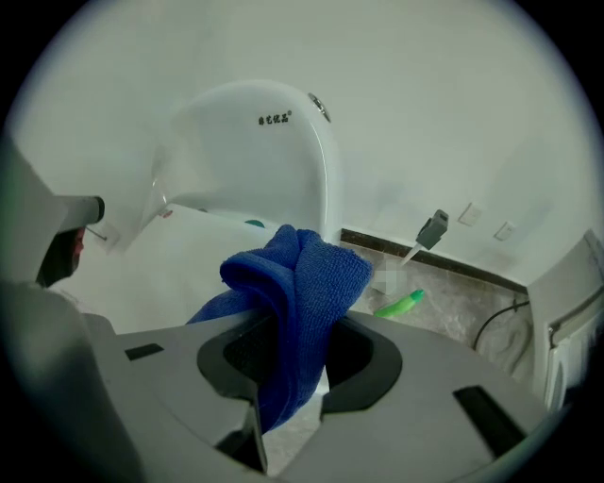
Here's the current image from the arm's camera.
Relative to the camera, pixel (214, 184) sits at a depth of 219 mm.
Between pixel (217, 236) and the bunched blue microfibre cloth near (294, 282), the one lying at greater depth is pixel (217, 236).
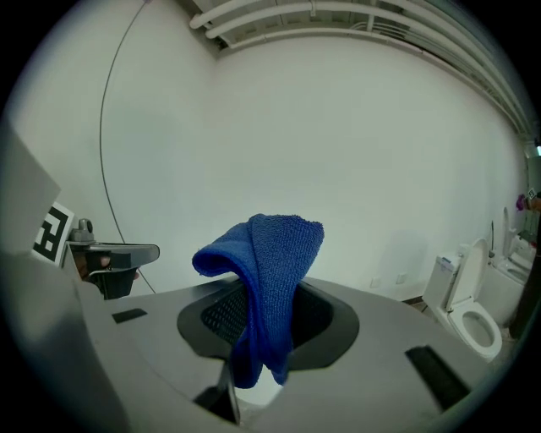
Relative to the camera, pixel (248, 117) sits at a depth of 792 mm.
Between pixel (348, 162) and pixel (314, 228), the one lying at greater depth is pixel (348, 162).
